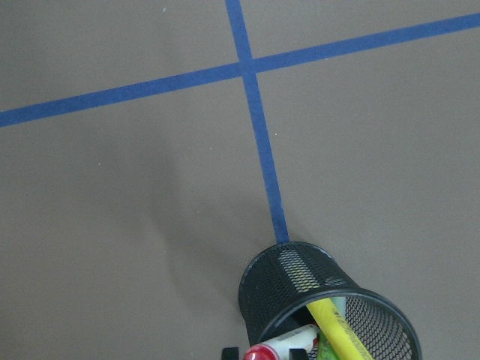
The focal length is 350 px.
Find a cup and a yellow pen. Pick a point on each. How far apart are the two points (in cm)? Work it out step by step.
Cup: pixel (300, 284), depth ≈ 20.0 cm
Yellow pen: pixel (337, 327), depth ≈ 19.8 cm
Offset in the image plane ≈ 3.2 cm
Depth offset = 20.0 - 19.8 = 0.2 cm
Straight-line distance = √(offset in the image plane² + depth offset²) = √(3.2² + 0.2²) = 3.2 cm
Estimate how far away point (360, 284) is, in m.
0.273
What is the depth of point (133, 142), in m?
0.248
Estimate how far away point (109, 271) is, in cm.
25.6
